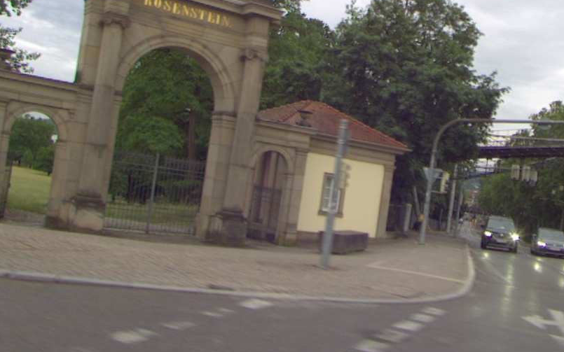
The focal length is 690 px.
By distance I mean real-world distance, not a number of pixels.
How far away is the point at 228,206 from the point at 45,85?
7137 millimetres

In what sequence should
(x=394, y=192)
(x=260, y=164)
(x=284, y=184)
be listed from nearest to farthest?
(x=284, y=184) → (x=260, y=164) → (x=394, y=192)

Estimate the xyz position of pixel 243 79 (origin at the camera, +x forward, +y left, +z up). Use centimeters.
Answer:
(2512, 134, 336)

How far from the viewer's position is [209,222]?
25.4 m

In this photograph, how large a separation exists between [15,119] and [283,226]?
1021 cm

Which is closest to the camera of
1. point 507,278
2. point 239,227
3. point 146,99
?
point 507,278

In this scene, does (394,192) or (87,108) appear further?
(394,192)

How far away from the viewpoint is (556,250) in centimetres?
3400

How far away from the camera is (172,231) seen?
97.7 feet

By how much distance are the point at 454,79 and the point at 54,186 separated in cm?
2028

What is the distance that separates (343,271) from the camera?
11.2 m

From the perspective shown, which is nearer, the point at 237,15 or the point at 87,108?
the point at 87,108

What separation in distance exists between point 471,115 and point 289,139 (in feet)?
39.3

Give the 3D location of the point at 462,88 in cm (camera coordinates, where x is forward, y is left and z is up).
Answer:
(3155, -843, 393)

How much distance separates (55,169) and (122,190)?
47328 millimetres

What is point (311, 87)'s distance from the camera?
3683 centimetres

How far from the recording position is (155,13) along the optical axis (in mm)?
23998

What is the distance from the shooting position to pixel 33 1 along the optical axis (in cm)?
4182

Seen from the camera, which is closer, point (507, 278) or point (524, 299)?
point (524, 299)

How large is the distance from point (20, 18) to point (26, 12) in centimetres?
137

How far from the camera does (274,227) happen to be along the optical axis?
28.2 meters

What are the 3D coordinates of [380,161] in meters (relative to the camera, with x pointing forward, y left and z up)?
(30.98, -4.51, 0.65)

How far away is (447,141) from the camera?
1319 inches
